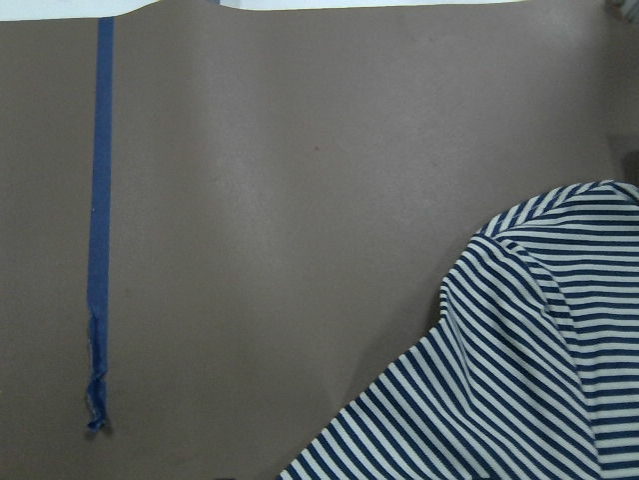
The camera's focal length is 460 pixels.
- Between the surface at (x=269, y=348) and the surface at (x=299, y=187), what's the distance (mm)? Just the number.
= 92
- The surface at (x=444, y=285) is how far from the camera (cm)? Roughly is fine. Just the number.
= 24
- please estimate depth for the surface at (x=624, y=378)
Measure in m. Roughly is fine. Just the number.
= 0.23
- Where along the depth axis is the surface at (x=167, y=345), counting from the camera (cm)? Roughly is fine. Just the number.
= 22
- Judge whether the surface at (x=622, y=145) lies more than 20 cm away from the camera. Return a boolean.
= true
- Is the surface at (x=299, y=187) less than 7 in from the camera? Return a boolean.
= false
